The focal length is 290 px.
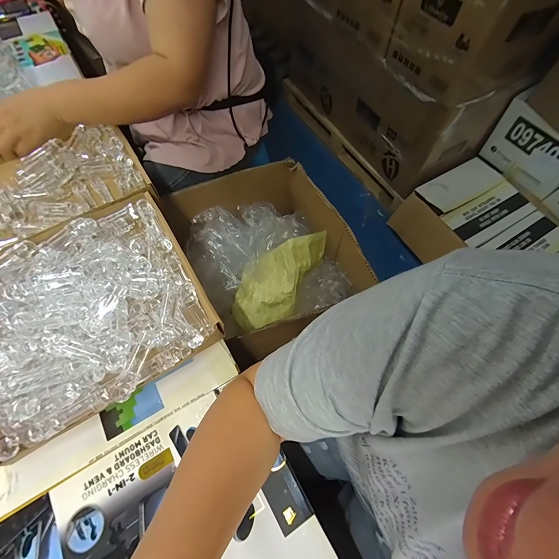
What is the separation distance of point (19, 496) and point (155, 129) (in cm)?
72.5

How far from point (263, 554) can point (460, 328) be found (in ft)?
1.107

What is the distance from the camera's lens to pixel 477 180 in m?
1.139

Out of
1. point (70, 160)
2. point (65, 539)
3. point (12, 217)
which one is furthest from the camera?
point (70, 160)

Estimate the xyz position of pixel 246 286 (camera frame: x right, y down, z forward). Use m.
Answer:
(-0.078, 0.018, 0.683)

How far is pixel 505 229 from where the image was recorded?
40.93 inches

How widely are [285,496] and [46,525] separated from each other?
275mm

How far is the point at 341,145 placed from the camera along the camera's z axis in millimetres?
1580

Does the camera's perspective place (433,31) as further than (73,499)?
Yes

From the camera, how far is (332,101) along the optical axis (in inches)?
59.60

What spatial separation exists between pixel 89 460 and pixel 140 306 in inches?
7.64

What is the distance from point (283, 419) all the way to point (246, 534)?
0.172 meters

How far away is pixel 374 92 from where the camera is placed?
1.210m

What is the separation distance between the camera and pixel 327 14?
1243 mm

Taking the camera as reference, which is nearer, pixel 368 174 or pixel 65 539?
pixel 65 539

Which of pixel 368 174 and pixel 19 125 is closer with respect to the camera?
pixel 19 125

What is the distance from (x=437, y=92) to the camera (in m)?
0.949

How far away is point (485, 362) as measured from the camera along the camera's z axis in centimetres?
15.1

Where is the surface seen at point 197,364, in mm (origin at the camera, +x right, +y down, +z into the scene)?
(-116, 120, 407)

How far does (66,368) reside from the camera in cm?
33.9

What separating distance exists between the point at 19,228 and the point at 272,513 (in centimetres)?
56.5

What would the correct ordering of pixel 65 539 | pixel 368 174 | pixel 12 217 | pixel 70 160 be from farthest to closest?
pixel 368 174
pixel 70 160
pixel 12 217
pixel 65 539

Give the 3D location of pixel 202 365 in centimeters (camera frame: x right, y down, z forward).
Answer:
(-10.8, 12.1, 40.6)
